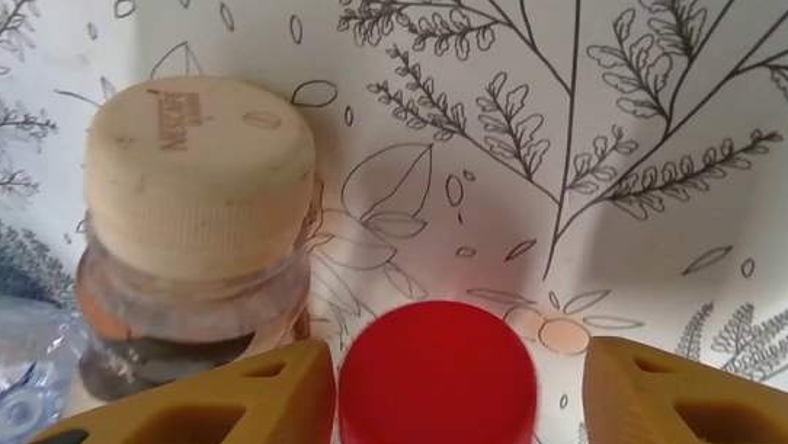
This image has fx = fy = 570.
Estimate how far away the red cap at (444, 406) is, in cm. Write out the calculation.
Actual size: about 2.9 cm
Edges: (338, 406), (535, 406)
Apparent size = 535 - 338 = 197 px
Distance from the camera = focal length * actual size / apparent size = 570 * 2.9 / 197 = 8.4 cm
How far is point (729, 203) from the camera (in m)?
0.08
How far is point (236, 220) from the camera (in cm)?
7.8
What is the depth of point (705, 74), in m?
0.07
